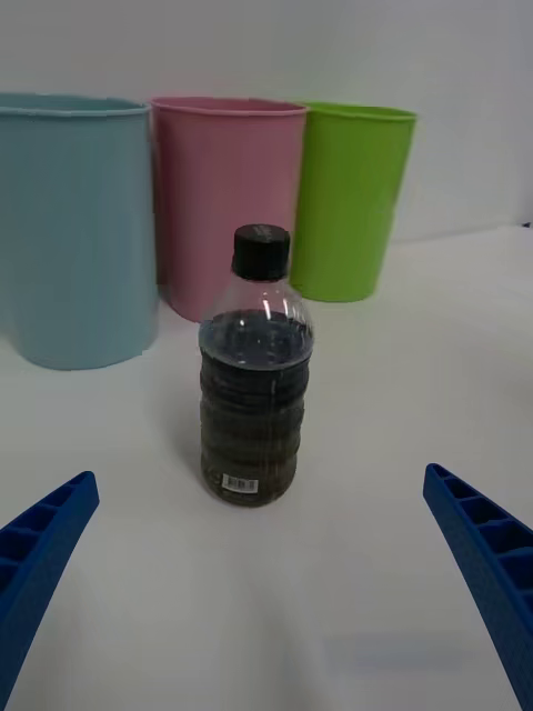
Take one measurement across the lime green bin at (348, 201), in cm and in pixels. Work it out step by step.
Physical size ~ 25.9 cm
Edges: (341, 301), (362, 107)
Size in pixels = sqrt((362 - 341)**2 + (301 - 107)**2) = 195 px
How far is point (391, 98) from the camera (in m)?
0.626
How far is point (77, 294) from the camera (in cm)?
38.7
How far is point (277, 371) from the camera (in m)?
0.241
